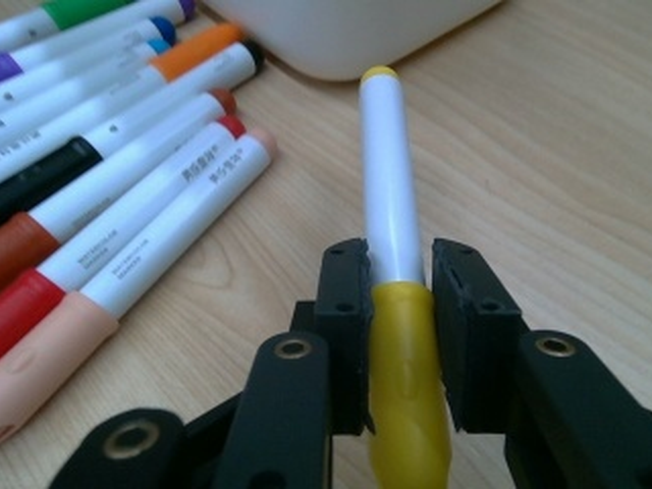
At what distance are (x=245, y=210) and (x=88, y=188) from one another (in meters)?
0.054

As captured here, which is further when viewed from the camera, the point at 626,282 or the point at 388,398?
the point at 626,282

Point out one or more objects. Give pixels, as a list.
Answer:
- yellow-capped white marker (390, 184)

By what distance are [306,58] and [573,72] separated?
13.6cm

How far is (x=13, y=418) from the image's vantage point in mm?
125

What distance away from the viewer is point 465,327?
7.2cm

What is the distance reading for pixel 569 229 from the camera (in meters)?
0.165

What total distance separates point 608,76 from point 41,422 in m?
0.276

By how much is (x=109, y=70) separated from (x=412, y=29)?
0.135 meters

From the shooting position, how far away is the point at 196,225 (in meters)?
0.158

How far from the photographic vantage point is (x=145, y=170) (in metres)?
0.172

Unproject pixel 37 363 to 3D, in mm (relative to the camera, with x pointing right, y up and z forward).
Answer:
(-79, -33, 128)

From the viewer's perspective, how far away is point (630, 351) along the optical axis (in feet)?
0.454

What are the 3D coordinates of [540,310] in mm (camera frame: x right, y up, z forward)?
(75, -23, 148)

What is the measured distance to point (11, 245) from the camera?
0.494 feet

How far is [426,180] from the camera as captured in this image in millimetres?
180

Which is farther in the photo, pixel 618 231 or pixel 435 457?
pixel 618 231

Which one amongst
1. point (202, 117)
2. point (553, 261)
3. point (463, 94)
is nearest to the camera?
point (553, 261)
